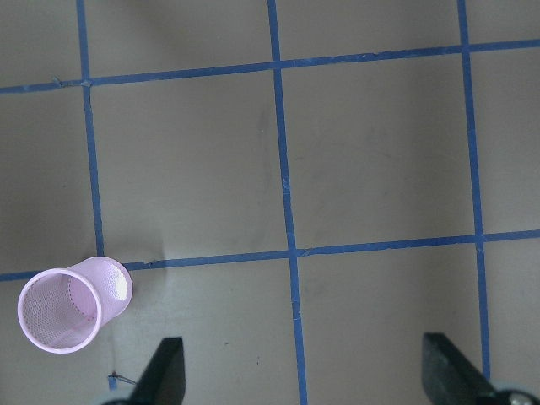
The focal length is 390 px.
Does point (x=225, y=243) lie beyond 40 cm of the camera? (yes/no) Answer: Yes.
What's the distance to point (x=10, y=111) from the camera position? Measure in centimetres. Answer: 50.1 cm.
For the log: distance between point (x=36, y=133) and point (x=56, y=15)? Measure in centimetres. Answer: 15.2 cm.
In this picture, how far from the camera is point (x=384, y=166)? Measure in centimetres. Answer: 49.6 cm.
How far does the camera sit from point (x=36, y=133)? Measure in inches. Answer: 19.8 in.
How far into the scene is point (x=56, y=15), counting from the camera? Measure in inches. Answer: 19.5 in.
